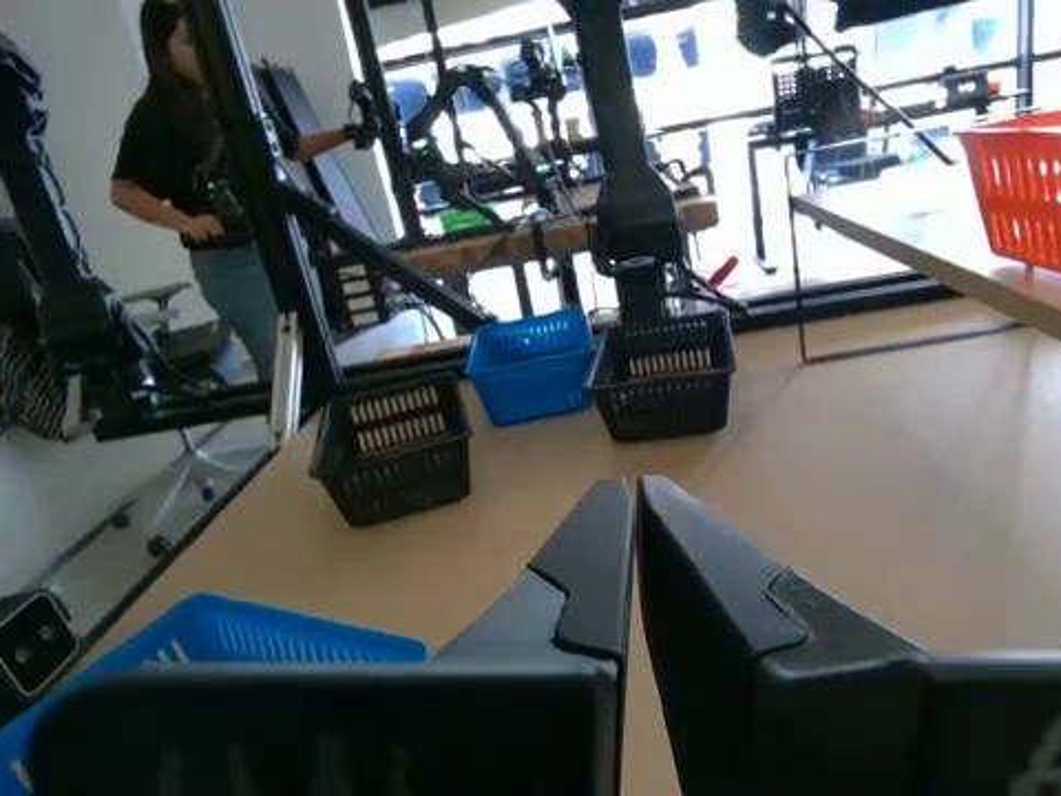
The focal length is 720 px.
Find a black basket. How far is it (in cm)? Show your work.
Position in the image: (356, 472)
Edge pixels: (311, 472), (470, 432)
Span in pixels = √((470 - 311)² + (472 - 432)²) = 164 px
Physical span ≈ 11.5 cm
Depth = focal length × physical span / span in pixels = 720 × 11.5 / 164 = 50.5 cm
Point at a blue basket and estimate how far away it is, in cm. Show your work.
Position in the image: (553, 361)
Edge pixels: (473, 380), (594, 355)
Span in pixels = √((594 - 473)² + (380 - 355)²) = 124 px
Physical span ≈ 10.9 cm
Depth = focal length × physical span / span in pixels = 720 × 10.9 / 124 = 63.3 cm
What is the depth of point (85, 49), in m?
2.992
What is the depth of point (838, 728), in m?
0.046
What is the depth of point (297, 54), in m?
2.718
